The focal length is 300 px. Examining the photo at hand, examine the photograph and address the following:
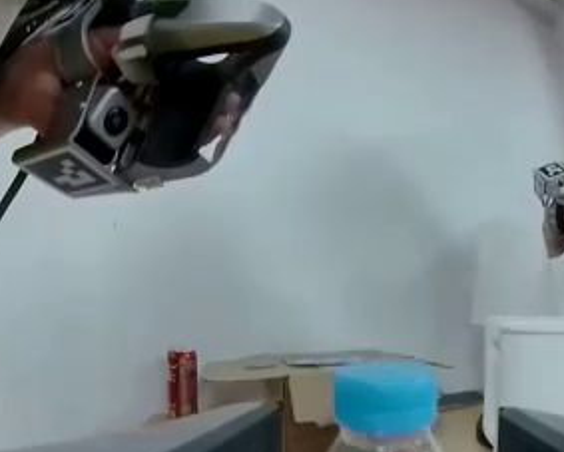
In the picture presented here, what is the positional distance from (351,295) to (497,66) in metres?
1.09

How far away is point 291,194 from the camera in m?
0.73

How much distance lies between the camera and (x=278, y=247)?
0.70 meters

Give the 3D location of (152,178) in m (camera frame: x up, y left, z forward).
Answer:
(0.035, 0.095, 0.227)

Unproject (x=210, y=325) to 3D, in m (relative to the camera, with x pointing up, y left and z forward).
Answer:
(-0.208, 0.160, 0.646)

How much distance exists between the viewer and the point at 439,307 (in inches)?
26.78

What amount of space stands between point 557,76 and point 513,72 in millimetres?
385

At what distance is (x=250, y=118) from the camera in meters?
0.78

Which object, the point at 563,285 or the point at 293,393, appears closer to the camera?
the point at 293,393

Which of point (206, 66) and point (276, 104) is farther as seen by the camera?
point (276, 104)

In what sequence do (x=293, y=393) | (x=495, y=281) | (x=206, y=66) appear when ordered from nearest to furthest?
(x=206, y=66)
(x=293, y=393)
(x=495, y=281)

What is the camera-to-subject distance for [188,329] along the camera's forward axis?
64.2cm

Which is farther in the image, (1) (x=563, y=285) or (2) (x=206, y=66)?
(1) (x=563, y=285)

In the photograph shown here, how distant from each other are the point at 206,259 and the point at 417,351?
1.798ft

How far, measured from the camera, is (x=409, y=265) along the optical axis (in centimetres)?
70.6

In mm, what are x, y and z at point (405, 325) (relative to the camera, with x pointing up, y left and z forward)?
(-245, -294, 664)

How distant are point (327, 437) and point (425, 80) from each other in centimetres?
102.2

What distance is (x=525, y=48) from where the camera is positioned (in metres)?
1.01

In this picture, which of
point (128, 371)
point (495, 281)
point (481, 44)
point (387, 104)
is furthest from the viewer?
point (481, 44)

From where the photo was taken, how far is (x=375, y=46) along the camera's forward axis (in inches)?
34.77

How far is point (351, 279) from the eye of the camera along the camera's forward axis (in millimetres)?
688

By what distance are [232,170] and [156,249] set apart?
9.64 inches

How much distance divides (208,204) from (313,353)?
410 millimetres
